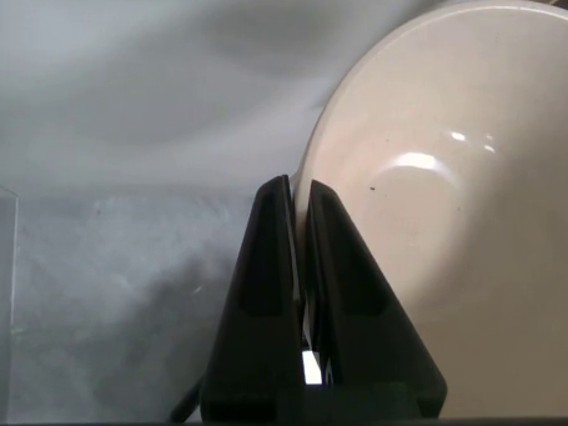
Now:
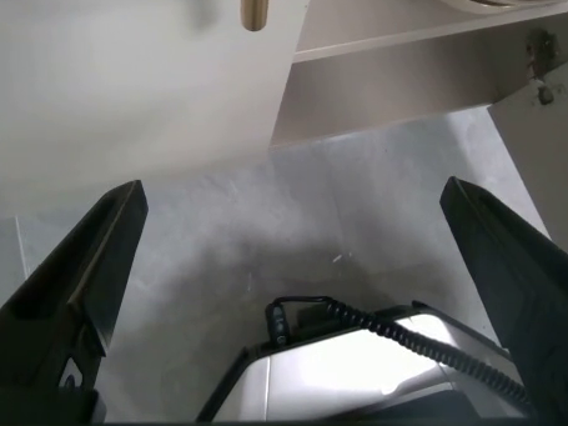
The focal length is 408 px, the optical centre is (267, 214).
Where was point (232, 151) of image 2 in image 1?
[250, 183]
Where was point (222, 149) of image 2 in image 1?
[246, 180]
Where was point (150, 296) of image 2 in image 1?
[132, 295]
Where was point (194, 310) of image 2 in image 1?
[170, 315]
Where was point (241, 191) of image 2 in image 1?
[231, 216]
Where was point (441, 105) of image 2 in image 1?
hidden
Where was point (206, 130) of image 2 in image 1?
[250, 164]
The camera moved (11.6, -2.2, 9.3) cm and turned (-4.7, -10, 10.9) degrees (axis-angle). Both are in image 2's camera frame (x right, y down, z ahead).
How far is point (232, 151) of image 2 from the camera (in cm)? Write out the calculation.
Same point in image 1: (250, 183)
Lens distortion: small
Corrected for the turn = (250, 183) rotated by (4.7, 10, -10.9) degrees = (312, 146)
Parallax in x = 312 - 232 = 80 px
Pixels from centre = 312 - 267 = 45 px
Depth = (focal length × move right - pixels from centre × move ahead) / parallax = (408 × 11.6 - 45 × 9.3) / 80 = (4732.8 - 418.5) / 80 = 4314.3 / 80 = 53.9 cm
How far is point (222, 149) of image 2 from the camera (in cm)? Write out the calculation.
Same point in image 1: (246, 180)
Lens distortion: small
Corrected for the turn = (246, 180) rotated by (4.7, 10, -10.9) degrees = (308, 144)
Parallax in x = 308 - 222 = 86 px
Pixels from centre = 308 - 267 = 41 px
Depth = (focal length × move right - pixels from centre × move ahead) / parallax = (408 × 11.6 - 41 × 9.3) / 86 = (4732.8 - 381.3) / 86 = 4351.5 / 86 = 50.6 cm
